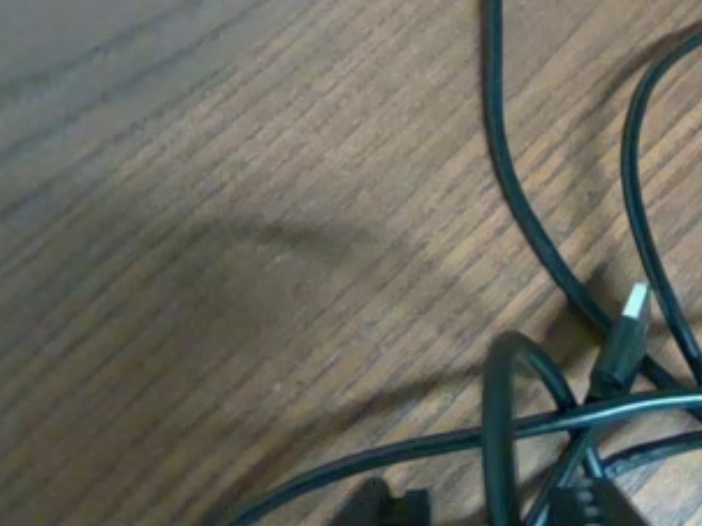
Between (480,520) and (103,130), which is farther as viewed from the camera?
(103,130)

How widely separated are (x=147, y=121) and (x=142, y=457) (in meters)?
0.087

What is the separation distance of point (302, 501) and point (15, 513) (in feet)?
0.210

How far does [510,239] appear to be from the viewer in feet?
0.657

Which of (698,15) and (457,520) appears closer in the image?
(457,520)

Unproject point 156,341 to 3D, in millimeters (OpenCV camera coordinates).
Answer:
(-46, 19, 196)

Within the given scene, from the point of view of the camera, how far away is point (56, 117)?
8.41 inches

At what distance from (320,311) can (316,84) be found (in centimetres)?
6.5

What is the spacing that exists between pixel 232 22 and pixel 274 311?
8.5cm

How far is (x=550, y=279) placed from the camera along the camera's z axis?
0.646 ft

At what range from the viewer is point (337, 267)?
0.200 meters

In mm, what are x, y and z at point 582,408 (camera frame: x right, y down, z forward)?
(54, 34, 169)

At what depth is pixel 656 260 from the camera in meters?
0.192

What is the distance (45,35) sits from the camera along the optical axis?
220 millimetres

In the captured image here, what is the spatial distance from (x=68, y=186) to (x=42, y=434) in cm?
6.2

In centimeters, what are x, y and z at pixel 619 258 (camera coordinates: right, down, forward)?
(7.4, -0.1, 19.8)

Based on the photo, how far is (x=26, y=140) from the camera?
0.696 feet

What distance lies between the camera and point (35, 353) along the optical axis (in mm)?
196

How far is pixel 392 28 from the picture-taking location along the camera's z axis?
0.219 meters

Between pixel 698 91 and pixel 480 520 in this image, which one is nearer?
pixel 480 520

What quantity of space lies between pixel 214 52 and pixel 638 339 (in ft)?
0.454
